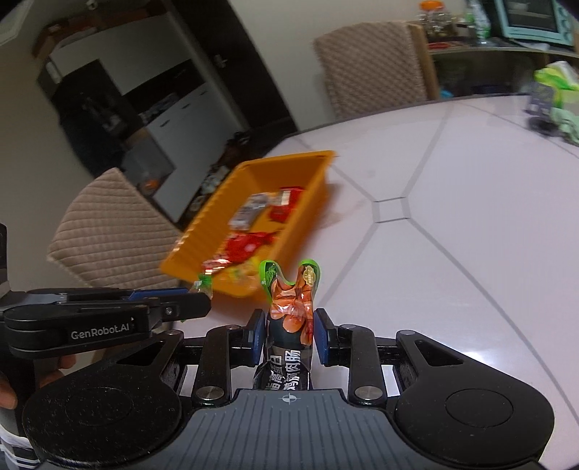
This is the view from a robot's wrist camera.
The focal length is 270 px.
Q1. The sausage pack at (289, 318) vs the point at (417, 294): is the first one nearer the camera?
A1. yes

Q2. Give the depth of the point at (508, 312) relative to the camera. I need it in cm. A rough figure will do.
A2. Depth: 21 cm.

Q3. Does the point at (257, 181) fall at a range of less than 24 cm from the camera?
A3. no

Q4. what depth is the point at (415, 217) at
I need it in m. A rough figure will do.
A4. Depth: 0.34 m.

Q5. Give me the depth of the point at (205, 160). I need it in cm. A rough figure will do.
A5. Around 257 cm.

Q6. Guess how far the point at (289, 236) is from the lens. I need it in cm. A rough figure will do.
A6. Roughly 33 cm from the viewpoint.

